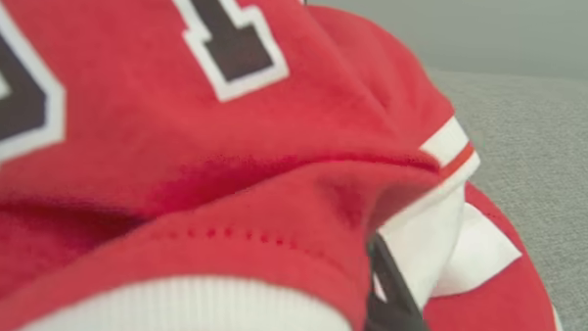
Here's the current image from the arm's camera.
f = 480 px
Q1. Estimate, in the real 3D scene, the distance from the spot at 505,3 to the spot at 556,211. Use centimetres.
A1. Roughly 47.4 cm.

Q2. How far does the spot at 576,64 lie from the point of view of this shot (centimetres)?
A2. Approximately 73.1 cm.

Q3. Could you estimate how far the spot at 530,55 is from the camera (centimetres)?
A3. Depth: 69.8 cm.

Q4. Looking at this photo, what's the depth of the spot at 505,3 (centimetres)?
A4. Looks like 63.2 cm.

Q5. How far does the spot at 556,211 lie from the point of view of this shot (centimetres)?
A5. Close to 24.0 cm.

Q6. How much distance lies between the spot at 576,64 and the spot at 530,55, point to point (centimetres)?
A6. Approximately 9.6 cm.

